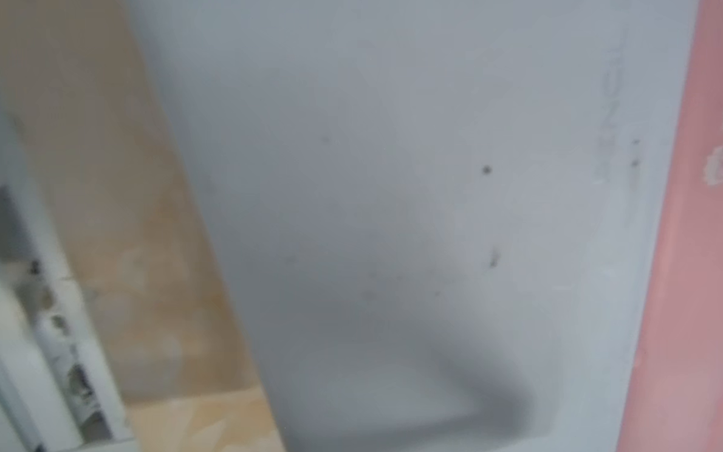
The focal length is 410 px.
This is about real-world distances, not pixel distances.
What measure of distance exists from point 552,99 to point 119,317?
0.106 meters

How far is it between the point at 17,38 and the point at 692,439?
0.716 ft

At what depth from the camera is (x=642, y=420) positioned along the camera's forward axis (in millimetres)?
123

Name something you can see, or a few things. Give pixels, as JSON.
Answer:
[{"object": "pale blue pencil case", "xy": [412, 168]}]

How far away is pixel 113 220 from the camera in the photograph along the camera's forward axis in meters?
0.094

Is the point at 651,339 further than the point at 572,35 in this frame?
Yes

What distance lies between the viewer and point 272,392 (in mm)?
86

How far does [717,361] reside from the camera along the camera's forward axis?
0.399 ft

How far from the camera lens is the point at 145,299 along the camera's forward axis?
10.2cm

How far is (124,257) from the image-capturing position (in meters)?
0.098

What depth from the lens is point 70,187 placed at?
0.091 meters

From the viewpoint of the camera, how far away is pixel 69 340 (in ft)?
0.396

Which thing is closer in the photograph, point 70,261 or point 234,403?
point 70,261

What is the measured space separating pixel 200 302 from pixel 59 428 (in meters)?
0.073

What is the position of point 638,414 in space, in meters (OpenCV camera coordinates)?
(0.090, 0.057, 0.121)

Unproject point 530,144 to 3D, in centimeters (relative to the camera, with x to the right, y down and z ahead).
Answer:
(3.2, -1.4, 7.4)

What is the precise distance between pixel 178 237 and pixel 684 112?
11.4 centimetres

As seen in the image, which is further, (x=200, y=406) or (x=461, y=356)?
(x=200, y=406)
